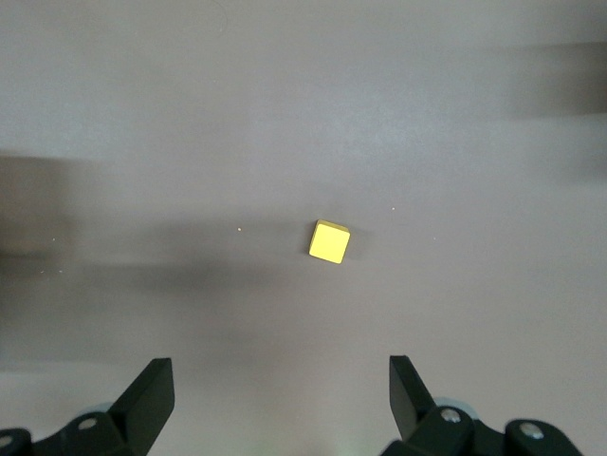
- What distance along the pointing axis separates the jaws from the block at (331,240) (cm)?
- around 38.8 cm
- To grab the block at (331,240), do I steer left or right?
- right
